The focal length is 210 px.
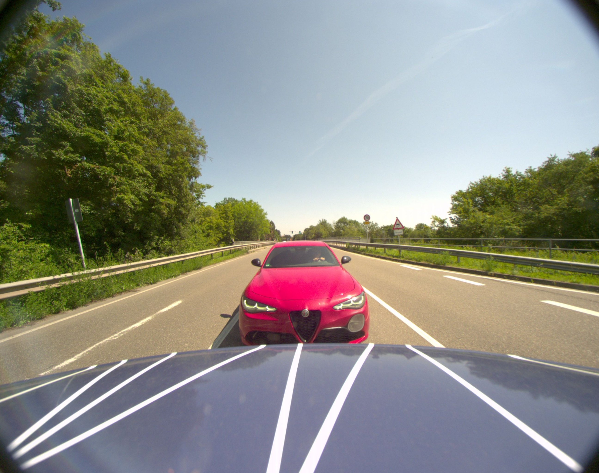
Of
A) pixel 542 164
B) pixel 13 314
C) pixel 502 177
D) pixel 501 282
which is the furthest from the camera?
pixel 502 177

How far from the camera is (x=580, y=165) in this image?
18.6 metres

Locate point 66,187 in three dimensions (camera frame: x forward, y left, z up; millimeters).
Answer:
(8542, 9507, 2082)

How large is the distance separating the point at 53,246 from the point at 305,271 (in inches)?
409

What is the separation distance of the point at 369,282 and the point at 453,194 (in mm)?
31237

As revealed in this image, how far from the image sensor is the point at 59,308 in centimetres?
451

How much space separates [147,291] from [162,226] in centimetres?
956

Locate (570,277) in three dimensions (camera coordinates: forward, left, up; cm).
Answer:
(636, -817, -117)

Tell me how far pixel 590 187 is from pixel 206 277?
32401 millimetres

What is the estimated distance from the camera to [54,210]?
8057 millimetres

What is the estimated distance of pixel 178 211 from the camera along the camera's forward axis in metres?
15.4

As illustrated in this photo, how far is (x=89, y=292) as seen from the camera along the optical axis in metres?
5.17

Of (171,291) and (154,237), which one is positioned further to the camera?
(154,237)

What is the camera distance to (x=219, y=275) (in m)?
9.74

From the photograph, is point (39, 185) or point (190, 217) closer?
point (39, 185)

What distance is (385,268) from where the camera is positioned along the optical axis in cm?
1046

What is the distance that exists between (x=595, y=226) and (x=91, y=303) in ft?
90.4

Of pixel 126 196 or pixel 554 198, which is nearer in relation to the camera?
pixel 126 196

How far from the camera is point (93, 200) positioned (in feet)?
29.1

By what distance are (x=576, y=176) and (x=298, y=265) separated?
2719 centimetres

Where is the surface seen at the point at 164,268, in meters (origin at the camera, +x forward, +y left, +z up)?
(9.32, 6.03, -1.33)

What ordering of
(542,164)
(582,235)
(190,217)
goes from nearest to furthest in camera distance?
1. (190,217)
2. (582,235)
3. (542,164)

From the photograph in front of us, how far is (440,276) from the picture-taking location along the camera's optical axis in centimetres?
817
